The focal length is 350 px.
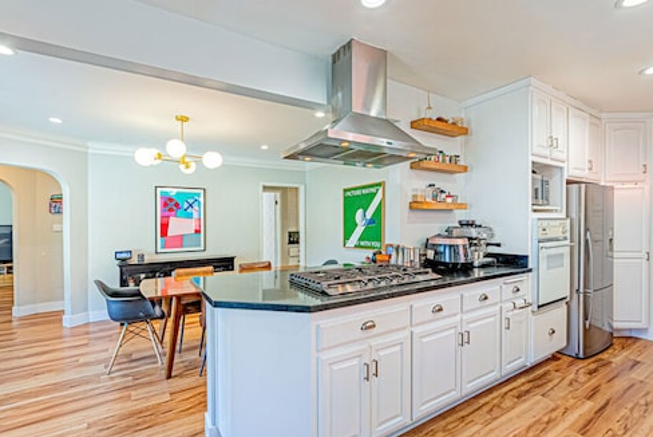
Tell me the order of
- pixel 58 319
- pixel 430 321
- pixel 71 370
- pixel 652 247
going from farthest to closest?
pixel 58 319, pixel 652 247, pixel 71 370, pixel 430 321

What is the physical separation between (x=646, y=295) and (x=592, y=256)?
115cm

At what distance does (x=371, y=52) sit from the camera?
2.44 m

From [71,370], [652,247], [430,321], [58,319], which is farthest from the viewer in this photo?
[58,319]

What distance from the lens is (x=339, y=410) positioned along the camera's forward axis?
1.68 metres

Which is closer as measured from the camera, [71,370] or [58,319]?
[71,370]

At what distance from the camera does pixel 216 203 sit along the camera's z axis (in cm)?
580

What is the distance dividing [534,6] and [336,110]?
125 cm

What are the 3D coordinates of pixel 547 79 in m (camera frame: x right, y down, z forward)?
(1.82, -1.13, 2.99)

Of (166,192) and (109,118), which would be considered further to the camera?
(166,192)

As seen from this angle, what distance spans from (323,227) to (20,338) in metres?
4.18

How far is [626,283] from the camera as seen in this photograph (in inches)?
147

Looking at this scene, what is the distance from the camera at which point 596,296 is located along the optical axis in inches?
128

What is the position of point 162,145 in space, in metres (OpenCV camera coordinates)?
(-2.26, -0.98, 5.01)

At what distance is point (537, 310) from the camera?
283 centimetres

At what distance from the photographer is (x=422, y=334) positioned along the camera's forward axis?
2.03 meters

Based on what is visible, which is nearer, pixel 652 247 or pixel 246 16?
pixel 246 16

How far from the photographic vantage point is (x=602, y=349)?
3.29 meters

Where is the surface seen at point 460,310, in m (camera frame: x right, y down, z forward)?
(0.88, 0.60, 2.26)

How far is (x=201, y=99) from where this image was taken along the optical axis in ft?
10.8

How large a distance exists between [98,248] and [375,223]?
12.5 feet

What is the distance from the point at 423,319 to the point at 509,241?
4.88 ft

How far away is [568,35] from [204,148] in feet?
14.6
